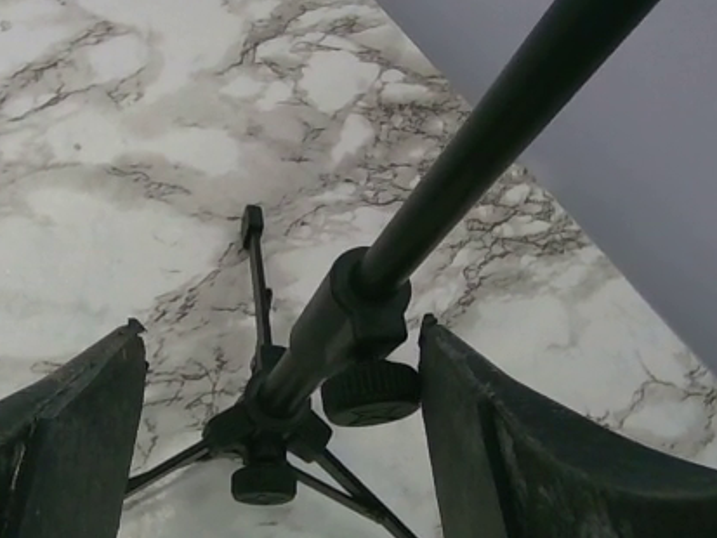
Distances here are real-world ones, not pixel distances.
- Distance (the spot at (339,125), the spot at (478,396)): 0.301 m
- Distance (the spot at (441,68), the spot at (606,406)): 0.242 m
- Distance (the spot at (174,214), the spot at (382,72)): 0.170 m
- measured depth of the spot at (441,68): 0.464 m
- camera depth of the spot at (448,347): 0.129 m
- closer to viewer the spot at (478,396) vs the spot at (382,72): the spot at (478,396)
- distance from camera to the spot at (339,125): 0.386 m
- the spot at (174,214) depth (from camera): 0.323 m
